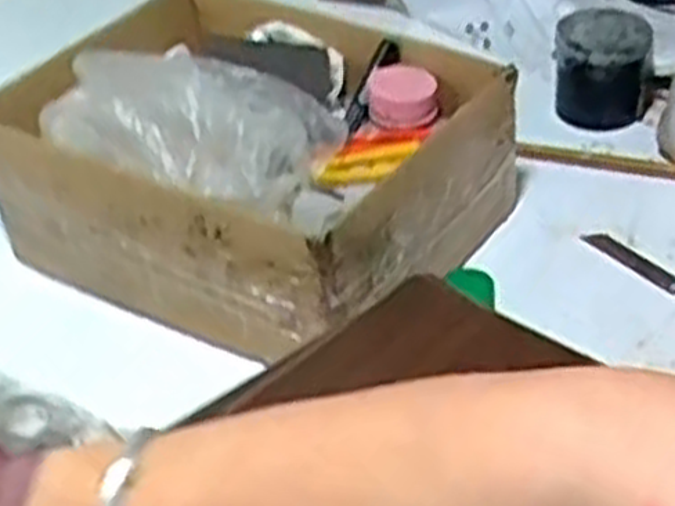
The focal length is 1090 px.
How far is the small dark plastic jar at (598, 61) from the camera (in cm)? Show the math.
Opposite edges: (603, 7), (603, 130)
Physical size ≈ 10.9 cm
Size in the image = 130 - 7 = 123 px
Depth = focal length × physical size / size in the image = 1090 × 10.9 / 123 = 96.6 cm
